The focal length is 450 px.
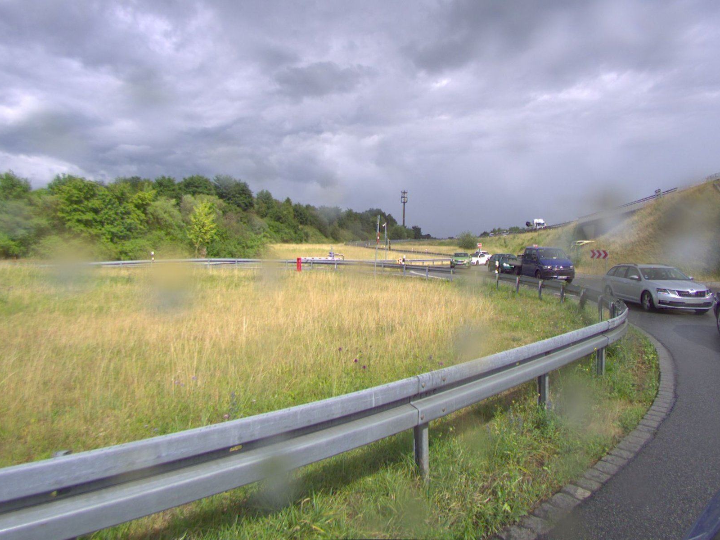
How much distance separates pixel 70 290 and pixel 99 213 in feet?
100

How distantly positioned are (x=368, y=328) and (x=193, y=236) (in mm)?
45691

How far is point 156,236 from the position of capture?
49711mm

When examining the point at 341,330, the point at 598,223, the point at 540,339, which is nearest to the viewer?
the point at 540,339

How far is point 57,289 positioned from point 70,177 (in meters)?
39.1

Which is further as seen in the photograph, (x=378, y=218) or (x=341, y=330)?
(x=378, y=218)

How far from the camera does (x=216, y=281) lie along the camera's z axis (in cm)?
2692

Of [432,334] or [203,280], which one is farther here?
[203,280]

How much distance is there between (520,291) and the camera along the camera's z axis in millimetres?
18543

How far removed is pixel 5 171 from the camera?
48620 millimetres

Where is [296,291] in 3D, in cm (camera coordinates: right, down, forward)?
(-304, 102, 2180)

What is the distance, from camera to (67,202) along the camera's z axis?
48.1 metres

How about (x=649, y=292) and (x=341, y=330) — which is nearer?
(x=341, y=330)

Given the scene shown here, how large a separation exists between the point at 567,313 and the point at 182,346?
9.65m

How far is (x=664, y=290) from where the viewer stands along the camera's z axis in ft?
42.8

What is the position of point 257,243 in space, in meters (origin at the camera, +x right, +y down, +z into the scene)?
(-12.68, -3.19, 55.99)

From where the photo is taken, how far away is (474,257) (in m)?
49.6

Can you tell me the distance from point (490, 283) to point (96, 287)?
20449 millimetres

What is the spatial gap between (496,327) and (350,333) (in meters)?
3.52

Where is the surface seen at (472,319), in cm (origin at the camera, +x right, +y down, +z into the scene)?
(293, 125, 1151)

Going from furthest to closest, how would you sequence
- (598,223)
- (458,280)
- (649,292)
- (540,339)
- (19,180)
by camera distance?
1. (598,223)
2. (19,180)
3. (458,280)
4. (649,292)
5. (540,339)

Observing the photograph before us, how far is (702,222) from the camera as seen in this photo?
28.1 metres

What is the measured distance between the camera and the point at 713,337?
28.5 ft
